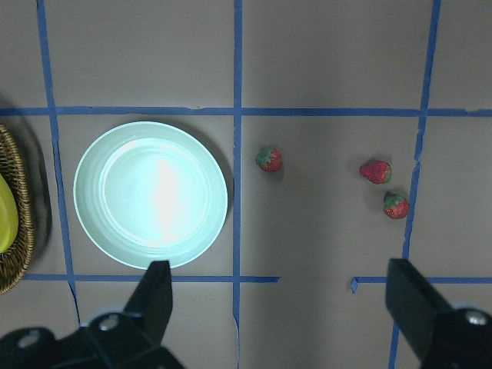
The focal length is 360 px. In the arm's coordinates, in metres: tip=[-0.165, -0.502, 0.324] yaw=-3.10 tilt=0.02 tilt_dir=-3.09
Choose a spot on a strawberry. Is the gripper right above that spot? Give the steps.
Strawberry: pixel (269, 157)
Spot straight below the gripper: (262, 165)
Offset right in the image ≈ 0.008 m
Offset up in the image ≈ 0.010 m
Image right, in the arm's axes = (cos(yaw), sin(yaw)) = (cos(-3.10), sin(-3.10)) = (-0.999, -0.042)
Image up, in the arm's axes = (-sin(yaw), cos(yaw)) = (0.042, -0.999)
Move = offset right × image right + offset up × image up = 0.008 × (-0.999, -0.042) + 0.010 × (0.042, -0.999) = (-0.008, -0.010) m
Goal = tip + move = (-0.165, -0.502) + (-0.008, -0.010) = (-0.173, -0.512) m
Distance to move = √((-0.008)² + (-0.010)²) = 0.013 m
Lined up (within 0.02 m)? 0.013 < 0.02, so yes
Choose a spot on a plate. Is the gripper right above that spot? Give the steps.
Plate: pixel (151, 191)
Spot straight below the gripper: (262, 165)
Offset right in the image ≈ -0.148 m
Offset up in the image ≈ -0.036 m
Image right, in the arm's axes = (cos(yaw), sin(yaw)) = (cos(-3.10), sin(-3.10)) = (-0.999, -0.042)
Image up, in the arm's axes = (-sin(yaw), cos(yaw)) = (0.042, -0.999)
Move = offset right × image right + offset up × image up = -0.148 × (-0.999, -0.042) + (-0.036) × (0.042, -0.999) = (0.146, 0.042) m
Goal = tip + move = (-0.165, -0.502) + (0.146, 0.042) = (-0.019, -0.460) m
Distance to move = √(0.146² + 0.042²) = 0.152 m
Lined up (within 0.02 m)? 0.152 ≥ 0.02, so no
